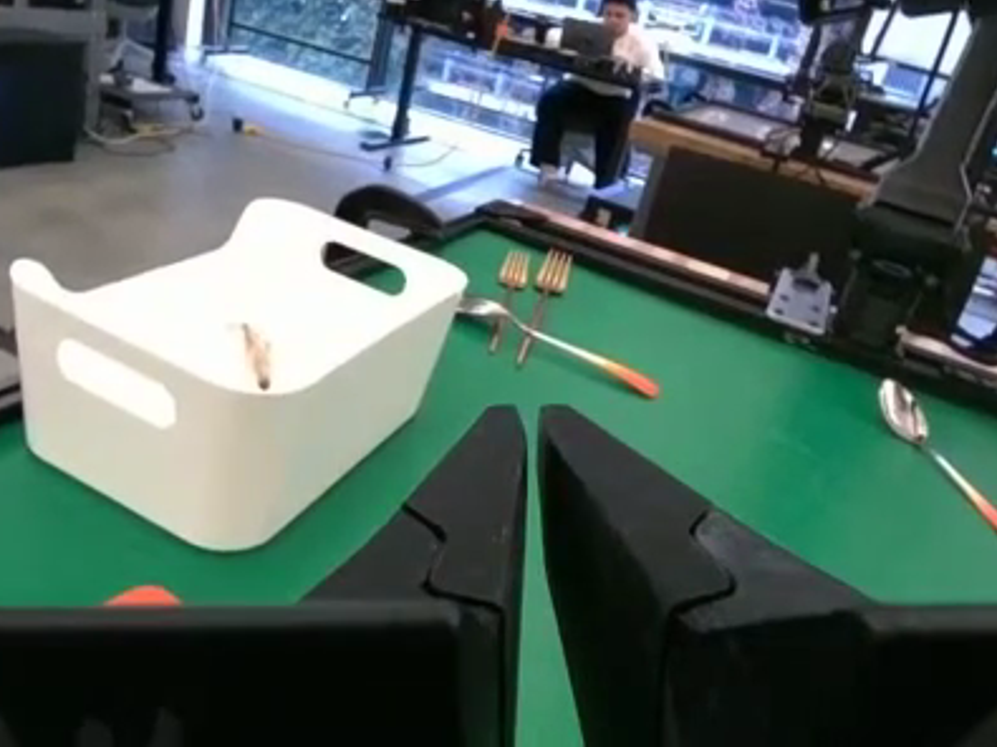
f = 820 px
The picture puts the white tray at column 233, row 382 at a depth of 289 mm.
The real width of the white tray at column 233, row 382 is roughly 191 mm.
